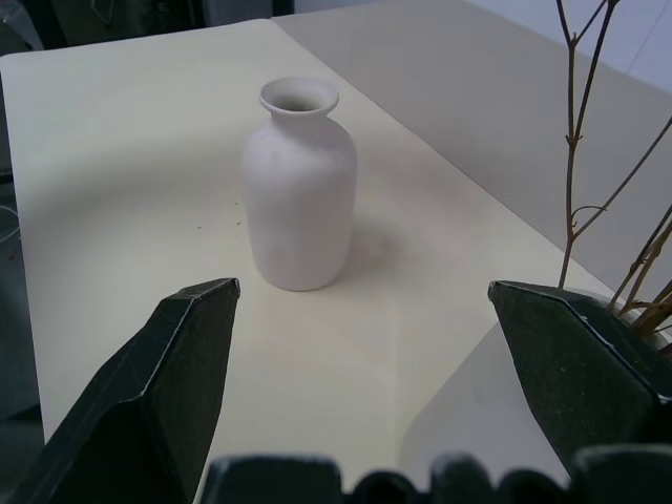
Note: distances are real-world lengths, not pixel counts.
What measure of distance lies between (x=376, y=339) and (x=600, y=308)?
234 mm

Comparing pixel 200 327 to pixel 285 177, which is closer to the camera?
pixel 200 327

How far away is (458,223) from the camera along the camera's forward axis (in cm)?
39.8

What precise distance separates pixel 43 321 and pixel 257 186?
0.588 ft

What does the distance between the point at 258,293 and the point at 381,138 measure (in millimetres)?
267

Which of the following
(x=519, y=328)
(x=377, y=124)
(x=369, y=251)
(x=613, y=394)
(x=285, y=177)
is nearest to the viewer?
(x=613, y=394)

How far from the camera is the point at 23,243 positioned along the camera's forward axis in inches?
13.16

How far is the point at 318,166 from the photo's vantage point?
0.251m

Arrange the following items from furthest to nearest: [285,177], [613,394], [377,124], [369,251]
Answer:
[377,124]
[369,251]
[285,177]
[613,394]

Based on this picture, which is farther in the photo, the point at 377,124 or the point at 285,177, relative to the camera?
the point at 377,124

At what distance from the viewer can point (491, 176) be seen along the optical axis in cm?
45.3

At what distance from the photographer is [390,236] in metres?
0.376

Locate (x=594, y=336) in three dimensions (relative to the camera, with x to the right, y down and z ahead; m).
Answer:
(0.044, 0.014, 0.068)

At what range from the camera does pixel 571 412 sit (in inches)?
2.85

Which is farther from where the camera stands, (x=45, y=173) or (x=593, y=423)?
(x=45, y=173)

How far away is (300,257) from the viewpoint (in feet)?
0.967

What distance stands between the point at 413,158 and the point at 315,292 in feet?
0.736

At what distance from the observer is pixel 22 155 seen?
414 mm

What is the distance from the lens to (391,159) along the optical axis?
0.463m

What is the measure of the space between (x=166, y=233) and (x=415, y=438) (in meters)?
0.253

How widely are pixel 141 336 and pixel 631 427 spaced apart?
0.251ft

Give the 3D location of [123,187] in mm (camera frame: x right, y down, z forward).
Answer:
(-197, -60, 391)

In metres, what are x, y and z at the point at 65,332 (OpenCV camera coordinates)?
(-0.182, 0.056, 0.281)
